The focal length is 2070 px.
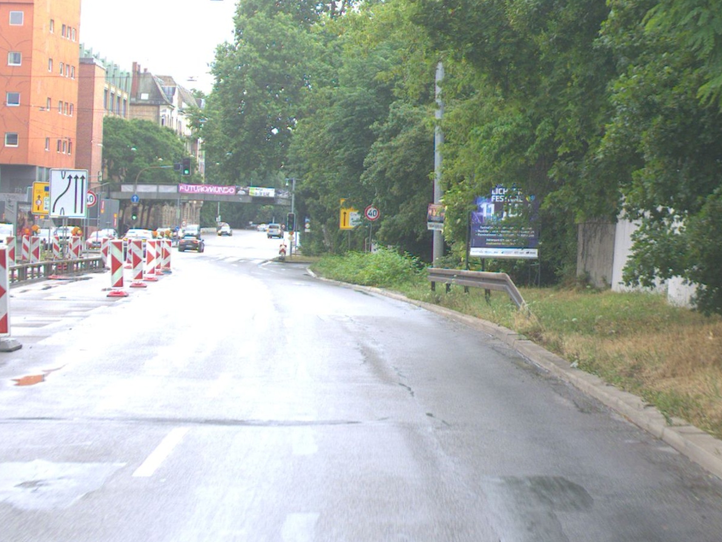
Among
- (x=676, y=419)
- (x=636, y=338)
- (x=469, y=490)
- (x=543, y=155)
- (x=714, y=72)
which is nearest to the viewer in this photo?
(x=469, y=490)

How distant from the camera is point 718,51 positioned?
1759 centimetres

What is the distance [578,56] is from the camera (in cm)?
2802

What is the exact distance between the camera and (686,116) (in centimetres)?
1953

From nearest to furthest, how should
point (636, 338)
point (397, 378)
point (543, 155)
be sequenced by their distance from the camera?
point (397, 378) → point (636, 338) → point (543, 155)

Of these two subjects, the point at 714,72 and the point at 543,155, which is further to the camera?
the point at 543,155

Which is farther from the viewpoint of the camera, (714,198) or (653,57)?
(653,57)

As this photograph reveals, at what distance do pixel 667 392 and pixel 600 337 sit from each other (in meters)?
9.01

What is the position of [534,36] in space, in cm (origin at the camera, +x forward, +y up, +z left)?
(2861, 323, -240)

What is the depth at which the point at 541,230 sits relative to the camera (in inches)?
2067

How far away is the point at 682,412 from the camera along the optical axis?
16.2m

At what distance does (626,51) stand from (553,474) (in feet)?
35.8

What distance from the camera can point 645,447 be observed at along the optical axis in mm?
14871

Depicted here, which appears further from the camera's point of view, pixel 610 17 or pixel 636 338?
pixel 636 338

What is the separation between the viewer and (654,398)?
17.8 m

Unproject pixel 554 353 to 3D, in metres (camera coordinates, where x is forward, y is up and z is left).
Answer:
(25.35, -1.00, -2.37)

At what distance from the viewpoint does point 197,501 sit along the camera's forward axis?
11.5 meters

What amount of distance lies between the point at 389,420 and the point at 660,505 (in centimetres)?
503

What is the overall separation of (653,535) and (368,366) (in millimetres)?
12170

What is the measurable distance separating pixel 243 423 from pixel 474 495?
412 centimetres

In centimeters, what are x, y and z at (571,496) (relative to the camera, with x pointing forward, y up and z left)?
(1191, -129, -121)

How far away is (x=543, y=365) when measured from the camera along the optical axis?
2382 cm

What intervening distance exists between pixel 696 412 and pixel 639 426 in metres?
0.51
